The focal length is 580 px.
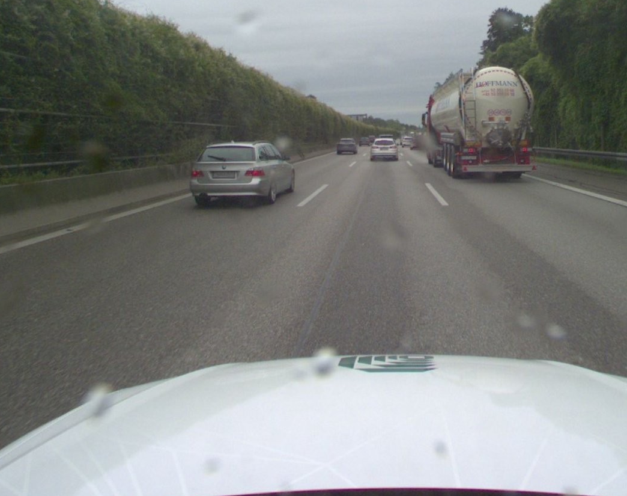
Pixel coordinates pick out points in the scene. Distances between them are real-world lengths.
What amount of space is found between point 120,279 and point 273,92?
26.0 metres

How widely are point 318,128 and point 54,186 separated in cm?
4514

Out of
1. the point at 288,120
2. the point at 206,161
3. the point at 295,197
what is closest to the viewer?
the point at 206,161

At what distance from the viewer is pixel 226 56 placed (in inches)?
961

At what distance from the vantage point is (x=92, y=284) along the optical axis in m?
6.77

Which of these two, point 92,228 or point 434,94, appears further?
point 434,94

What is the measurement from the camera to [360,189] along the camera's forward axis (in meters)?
17.2

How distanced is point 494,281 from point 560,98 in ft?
109

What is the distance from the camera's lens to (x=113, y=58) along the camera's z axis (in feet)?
44.5

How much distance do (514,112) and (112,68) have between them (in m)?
11.2

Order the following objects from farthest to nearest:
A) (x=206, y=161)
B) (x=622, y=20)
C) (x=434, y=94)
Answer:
1. (x=434, y=94)
2. (x=622, y=20)
3. (x=206, y=161)

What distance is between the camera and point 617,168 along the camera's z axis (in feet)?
75.4

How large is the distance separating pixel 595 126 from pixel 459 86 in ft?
46.3

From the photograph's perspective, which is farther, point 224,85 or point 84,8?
point 224,85

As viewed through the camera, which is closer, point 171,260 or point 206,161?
point 171,260

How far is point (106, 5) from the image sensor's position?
44.5 feet

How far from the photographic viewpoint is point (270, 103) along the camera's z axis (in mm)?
30959

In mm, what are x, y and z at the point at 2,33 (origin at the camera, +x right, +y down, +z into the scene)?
(-5333, -3690, 10232)

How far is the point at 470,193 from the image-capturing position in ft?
50.1

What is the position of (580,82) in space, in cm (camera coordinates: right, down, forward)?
(1379, -826, 2765)

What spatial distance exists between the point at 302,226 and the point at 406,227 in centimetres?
179

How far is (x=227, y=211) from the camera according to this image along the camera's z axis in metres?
12.7

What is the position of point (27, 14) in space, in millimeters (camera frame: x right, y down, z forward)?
(-5158, -4215, 10648)
